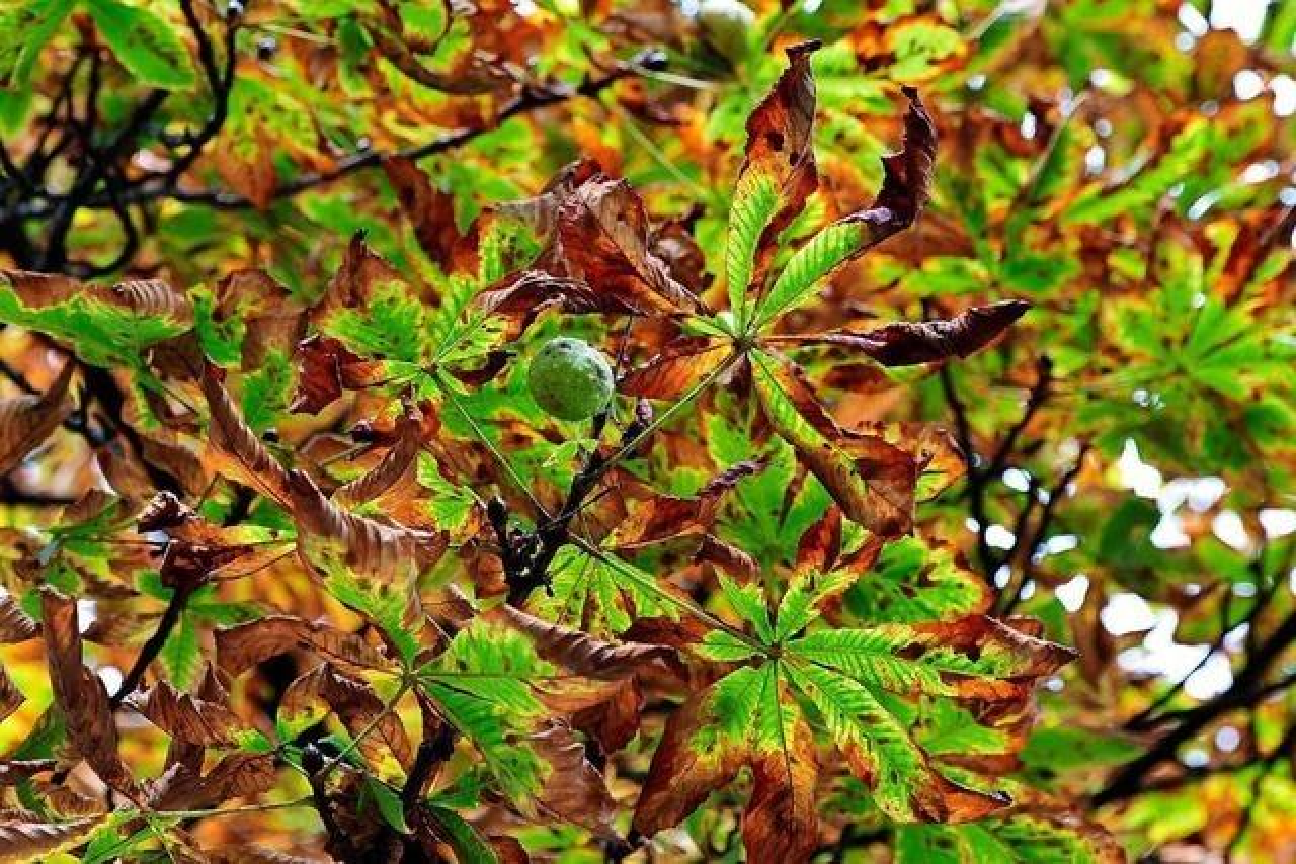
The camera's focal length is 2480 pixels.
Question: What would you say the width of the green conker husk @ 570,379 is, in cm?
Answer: 4.1 cm

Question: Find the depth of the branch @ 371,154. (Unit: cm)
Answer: 189.4 cm

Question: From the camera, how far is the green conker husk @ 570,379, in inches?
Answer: 46.0 in

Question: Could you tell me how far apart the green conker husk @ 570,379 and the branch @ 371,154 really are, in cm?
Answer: 77.0 cm

